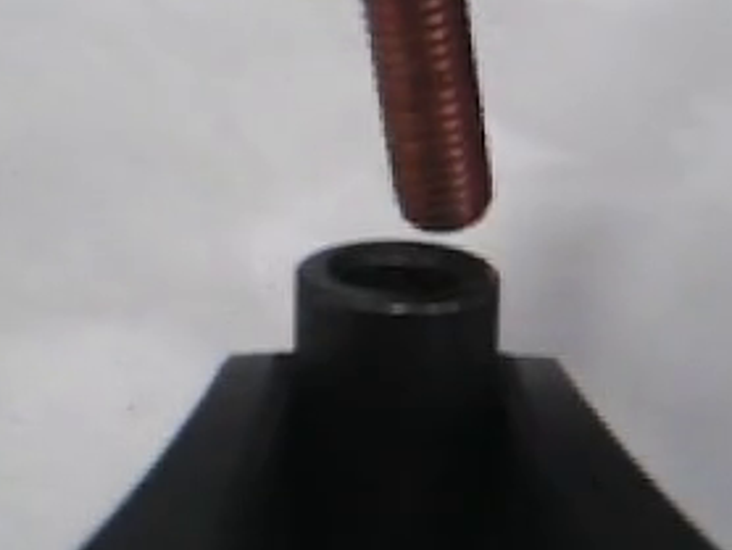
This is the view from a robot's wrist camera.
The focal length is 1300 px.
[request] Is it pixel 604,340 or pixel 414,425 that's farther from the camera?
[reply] pixel 604,340
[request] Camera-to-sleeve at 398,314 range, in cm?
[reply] 10.5 cm
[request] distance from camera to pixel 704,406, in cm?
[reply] 32.4 cm
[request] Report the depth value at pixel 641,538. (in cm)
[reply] 8.7 cm
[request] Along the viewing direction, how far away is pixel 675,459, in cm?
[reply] 30.8 cm
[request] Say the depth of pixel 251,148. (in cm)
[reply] 32.9 cm
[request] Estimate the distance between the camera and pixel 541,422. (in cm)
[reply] 10.2 cm
